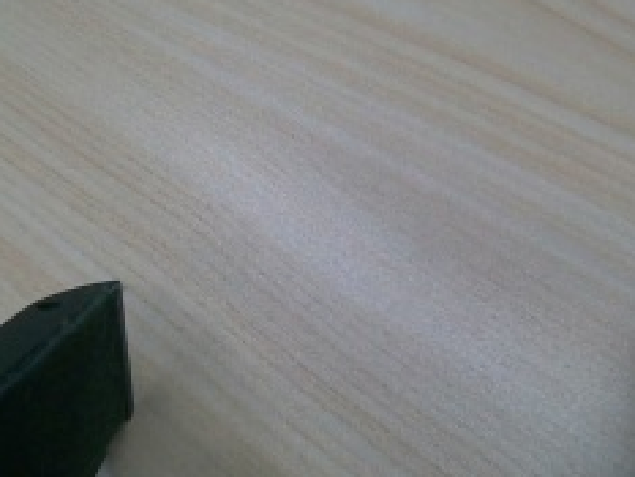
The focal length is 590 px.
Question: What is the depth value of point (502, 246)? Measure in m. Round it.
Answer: 0.11

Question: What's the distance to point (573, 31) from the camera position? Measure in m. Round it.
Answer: 0.14

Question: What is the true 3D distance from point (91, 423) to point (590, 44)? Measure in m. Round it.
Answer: 0.13

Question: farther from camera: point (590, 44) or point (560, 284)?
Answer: point (590, 44)

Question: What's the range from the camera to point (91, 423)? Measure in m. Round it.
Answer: 0.07

